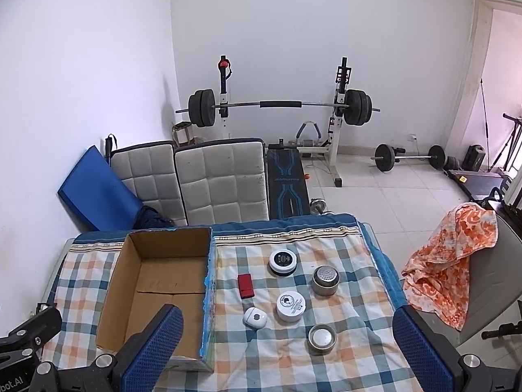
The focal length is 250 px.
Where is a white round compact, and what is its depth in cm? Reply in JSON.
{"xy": [290, 304], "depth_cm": 56.8}
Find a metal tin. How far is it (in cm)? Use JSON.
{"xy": [324, 278], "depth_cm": 60.2}
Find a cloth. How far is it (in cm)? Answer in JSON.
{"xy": [435, 283], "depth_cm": 95.5}
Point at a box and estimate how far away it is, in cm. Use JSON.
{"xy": [161, 267], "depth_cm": 65.1}
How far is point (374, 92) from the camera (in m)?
2.067
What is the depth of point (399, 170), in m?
2.464
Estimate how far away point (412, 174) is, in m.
2.434
